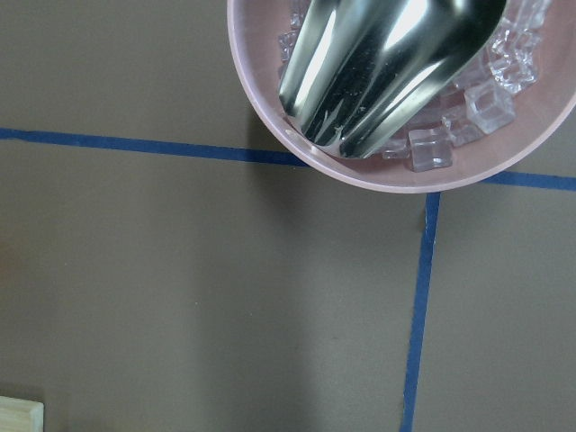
Point <170, 35> appears at a camera distance of 13.1 in.
Point <66, 391> appears at a camera distance of 14.3 in.
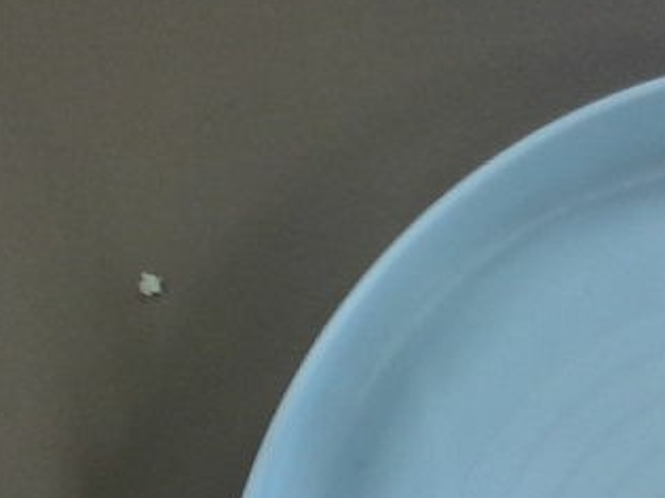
Point <45, 347> appears at a camera distance of 6.1 in.
Point <383, 186> appears at a camera distance of 6.5 in.
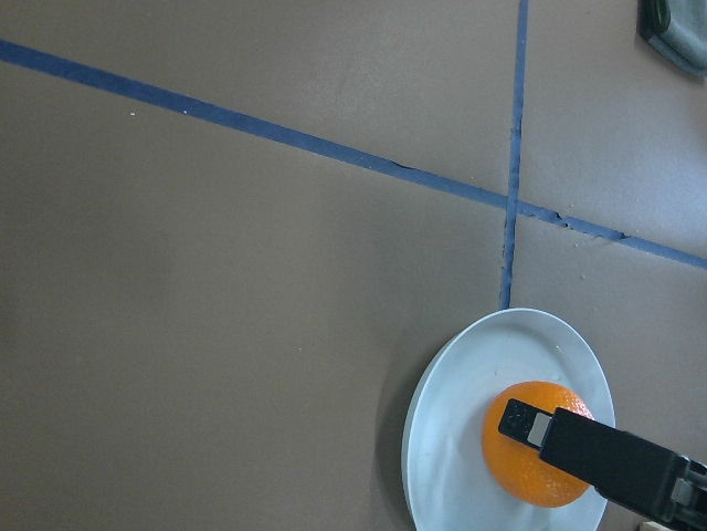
Point <422, 68> appears at a camera distance of 13.8 in.
Point <619, 459> appears at a camera distance of 10.0 in.
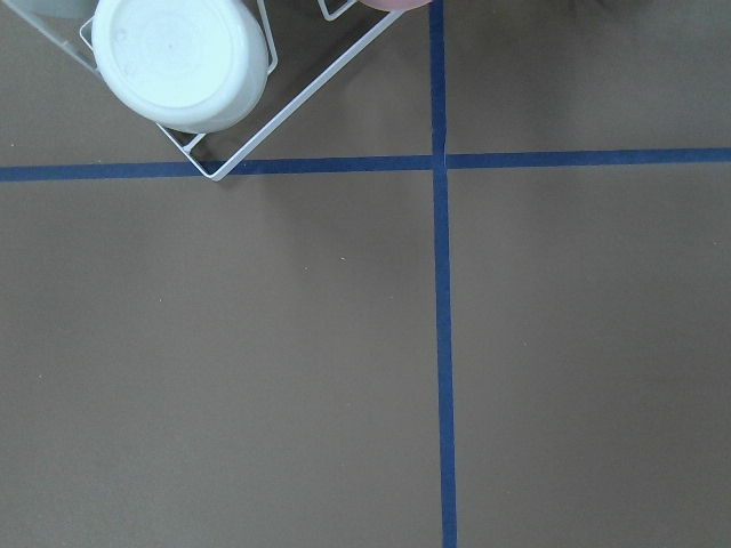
Point <268, 180> appears at a camera distance of 13.9 in.
Point <98, 48> appears at a camera distance of 7.4 in.
